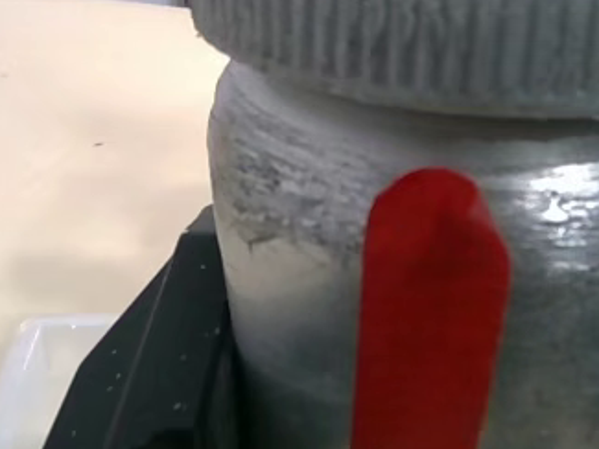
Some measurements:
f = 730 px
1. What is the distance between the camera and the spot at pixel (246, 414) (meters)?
Approx. 0.070 meters
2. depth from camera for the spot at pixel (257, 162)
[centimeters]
Approx. 5.9 centimeters
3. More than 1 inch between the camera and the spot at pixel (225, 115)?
Yes
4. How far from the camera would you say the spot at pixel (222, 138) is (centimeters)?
Approx. 6.1 centimeters
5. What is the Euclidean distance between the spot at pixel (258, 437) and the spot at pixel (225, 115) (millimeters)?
Approx. 30 millimeters
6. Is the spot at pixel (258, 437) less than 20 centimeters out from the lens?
Yes
